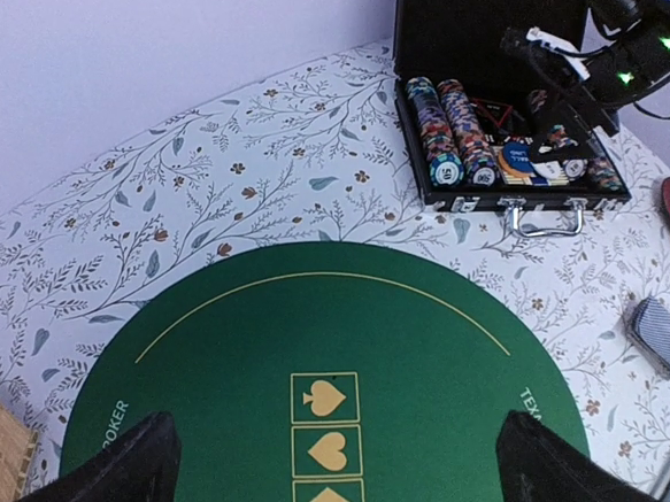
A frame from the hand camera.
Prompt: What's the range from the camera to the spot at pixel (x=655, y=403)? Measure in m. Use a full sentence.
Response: From the look of it, the spot at pixel (x=655, y=403) is 0.303 m from the camera.

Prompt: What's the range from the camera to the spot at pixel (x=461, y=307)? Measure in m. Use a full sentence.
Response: From the look of it, the spot at pixel (x=461, y=307) is 0.355 m from the camera.

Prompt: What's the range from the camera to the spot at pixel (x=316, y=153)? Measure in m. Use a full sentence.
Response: From the look of it, the spot at pixel (x=316, y=153) is 0.449 m from the camera.

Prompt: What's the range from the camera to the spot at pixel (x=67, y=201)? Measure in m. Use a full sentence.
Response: From the look of it, the spot at pixel (x=67, y=201) is 0.400 m from the camera.

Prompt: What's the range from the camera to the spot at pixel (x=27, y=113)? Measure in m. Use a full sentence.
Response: From the look of it, the spot at pixel (x=27, y=113) is 0.329 m from the camera.

